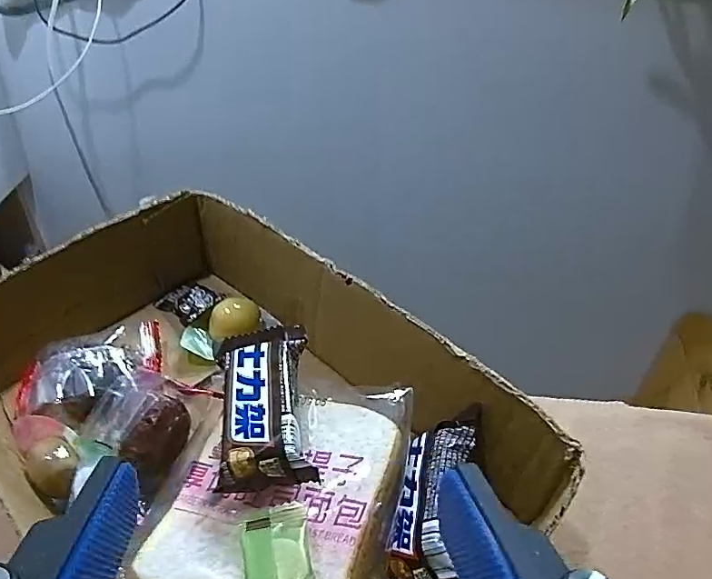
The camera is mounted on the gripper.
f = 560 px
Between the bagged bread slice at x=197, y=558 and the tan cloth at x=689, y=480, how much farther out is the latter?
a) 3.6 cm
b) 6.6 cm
b
